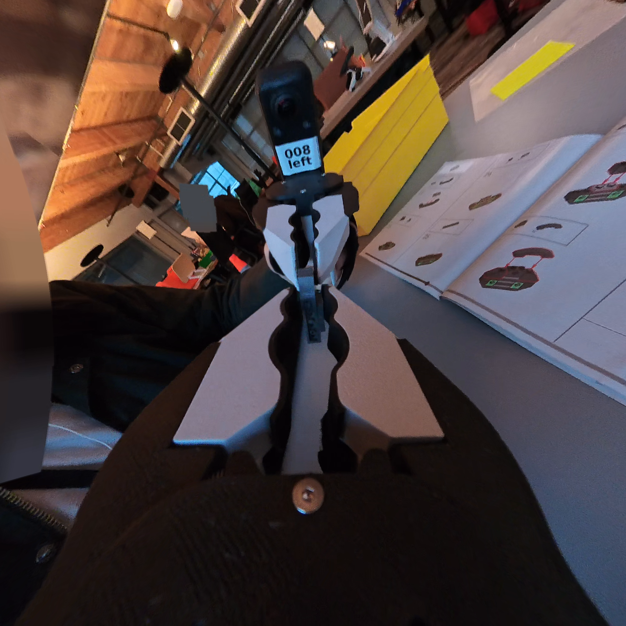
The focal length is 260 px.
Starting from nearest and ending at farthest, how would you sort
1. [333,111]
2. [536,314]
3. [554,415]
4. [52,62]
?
1. [554,415]
2. [536,314]
3. [333,111]
4. [52,62]

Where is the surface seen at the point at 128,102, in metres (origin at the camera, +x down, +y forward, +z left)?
(-3.754, 4.692, 3.299)

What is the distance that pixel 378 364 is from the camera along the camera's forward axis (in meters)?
0.085

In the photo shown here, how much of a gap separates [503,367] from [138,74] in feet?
20.666

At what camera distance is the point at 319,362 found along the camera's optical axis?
31.3 cm

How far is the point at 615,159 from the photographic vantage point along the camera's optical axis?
0.174m

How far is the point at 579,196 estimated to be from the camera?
178 mm

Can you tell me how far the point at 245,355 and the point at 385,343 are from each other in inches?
1.94

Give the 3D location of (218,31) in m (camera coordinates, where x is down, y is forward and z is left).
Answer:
(-5.352, 4.993, 1.788)

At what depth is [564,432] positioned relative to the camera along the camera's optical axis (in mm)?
128

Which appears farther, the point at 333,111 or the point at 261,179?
the point at 261,179

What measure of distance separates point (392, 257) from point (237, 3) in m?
6.782

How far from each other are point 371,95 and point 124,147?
214.28 inches

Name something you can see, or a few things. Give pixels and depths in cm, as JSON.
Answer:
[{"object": "yellow bin", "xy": [389, 152], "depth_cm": 40.9}, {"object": "white booklet", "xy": [542, 271], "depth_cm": 17.2}]

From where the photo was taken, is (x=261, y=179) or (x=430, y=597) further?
(x=261, y=179)

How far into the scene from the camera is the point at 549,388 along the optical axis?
14.3 cm

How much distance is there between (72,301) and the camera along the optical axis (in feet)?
1.139

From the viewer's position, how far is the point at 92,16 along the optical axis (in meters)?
2.126
